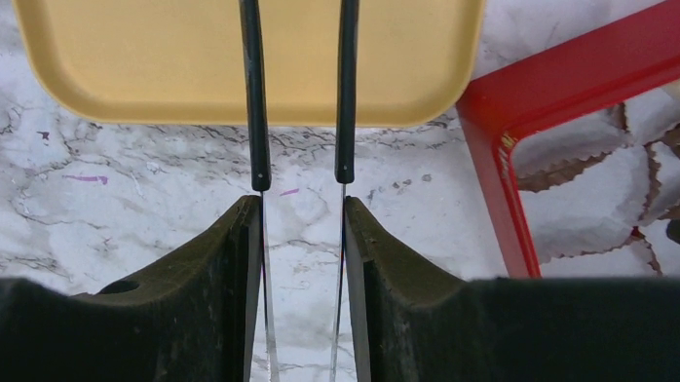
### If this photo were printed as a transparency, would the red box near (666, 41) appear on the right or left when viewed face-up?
right

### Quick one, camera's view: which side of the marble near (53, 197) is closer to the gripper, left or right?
right

